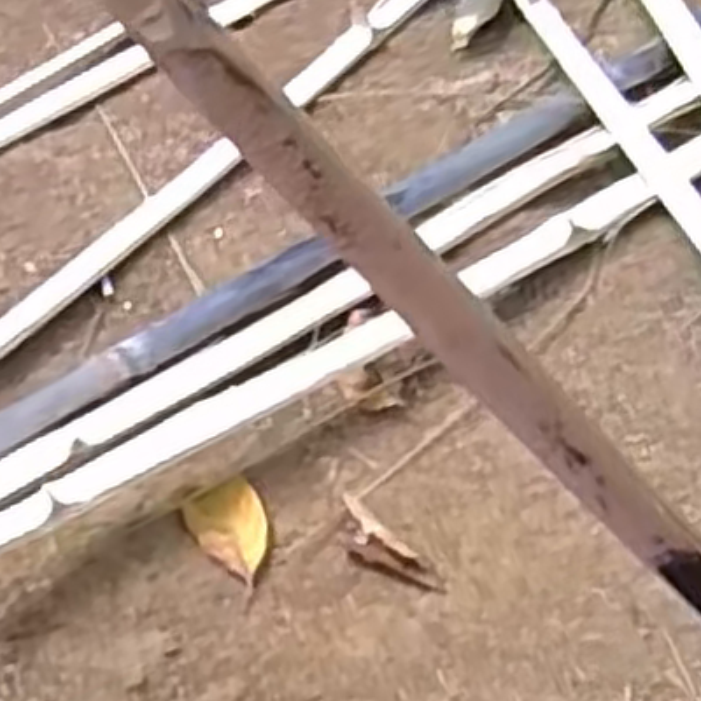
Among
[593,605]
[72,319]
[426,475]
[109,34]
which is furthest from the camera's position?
[109,34]

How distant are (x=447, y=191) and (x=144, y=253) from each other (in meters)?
0.249

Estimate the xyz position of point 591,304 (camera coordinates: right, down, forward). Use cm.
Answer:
(17.5, -3.4, 88.5)

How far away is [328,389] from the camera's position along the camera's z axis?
0.858m

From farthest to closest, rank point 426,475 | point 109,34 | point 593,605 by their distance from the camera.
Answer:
1. point 109,34
2. point 426,475
3. point 593,605

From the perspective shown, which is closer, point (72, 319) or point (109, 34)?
point (72, 319)

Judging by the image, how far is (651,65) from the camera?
3.546 feet

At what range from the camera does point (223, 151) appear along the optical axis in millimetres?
1036

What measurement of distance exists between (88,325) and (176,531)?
0.705 feet

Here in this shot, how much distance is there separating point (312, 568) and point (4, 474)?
220mm

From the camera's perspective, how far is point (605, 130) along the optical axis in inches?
39.89

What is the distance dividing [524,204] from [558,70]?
19.4cm

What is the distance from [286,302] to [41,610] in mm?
286

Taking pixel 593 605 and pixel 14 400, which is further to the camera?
pixel 14 400

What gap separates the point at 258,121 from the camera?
17.70 inches

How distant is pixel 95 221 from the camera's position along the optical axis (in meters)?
1.020

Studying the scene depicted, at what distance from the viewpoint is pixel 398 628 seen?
736 millimetres

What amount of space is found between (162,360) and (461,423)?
0.735 ft

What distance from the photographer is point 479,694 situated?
0.702m

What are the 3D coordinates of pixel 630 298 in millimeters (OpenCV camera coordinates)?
(204, -38, 885)

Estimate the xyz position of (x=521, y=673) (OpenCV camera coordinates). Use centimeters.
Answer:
(9.7, 18.2, 70.5)

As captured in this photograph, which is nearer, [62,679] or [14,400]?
[62,679]

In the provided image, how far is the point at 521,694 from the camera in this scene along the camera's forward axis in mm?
697
